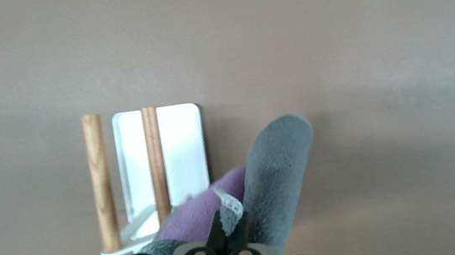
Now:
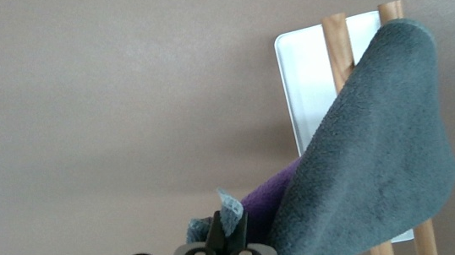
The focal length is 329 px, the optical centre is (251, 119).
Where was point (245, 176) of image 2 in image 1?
[84, 226]
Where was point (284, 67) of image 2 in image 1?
[118, 140]
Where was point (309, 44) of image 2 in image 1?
[139, 123]
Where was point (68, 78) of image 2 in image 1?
out of view
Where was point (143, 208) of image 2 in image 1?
out of view
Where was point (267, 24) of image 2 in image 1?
[110, 104]
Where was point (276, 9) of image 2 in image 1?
[118, 94]
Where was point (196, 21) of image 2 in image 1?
[56, 95]
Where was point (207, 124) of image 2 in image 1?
[57, 178]
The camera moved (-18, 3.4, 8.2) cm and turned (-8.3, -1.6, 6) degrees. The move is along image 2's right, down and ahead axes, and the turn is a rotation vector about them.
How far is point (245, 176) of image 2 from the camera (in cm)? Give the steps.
Match in image 1: (84, 226)
Lens distortion: small
Corrected for the turn = (84, 226) rotated by (8.3, 1.6, -6) degrees = (110, 190)
Parallax in x = 110 - 245 = -135 px
Pixels from centre = 110 - 251 = -141 px
Depth = (focal length * move right - pixels from centre * move ahead) / parallax = (329 * (-18) - (-141) * 8.2) / (-135) = (-5922 - (-1156.2)) / (-135) = -4765.8 / (-135) = 35.3 cm
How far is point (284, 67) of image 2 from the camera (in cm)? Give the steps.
Match in image 1: (118, 140)
Lens distortion: small
Corrected for the turn = (118, 140) rotated by (8.3, 1.6, -6) degrees = (129, 106)
Parallax in x = 129 - 284 = -155 px
Pixels from centre = 129 - 251 = -122 px
Depth = (focal length * move right - pixels from centre * move ahead) / parallax = (329 * (-18) - (-122) * 8.2) / (-155) = (-5922 - (-1000.4)) / (-155) = -4921.6 / (-155) = 31.8 cm
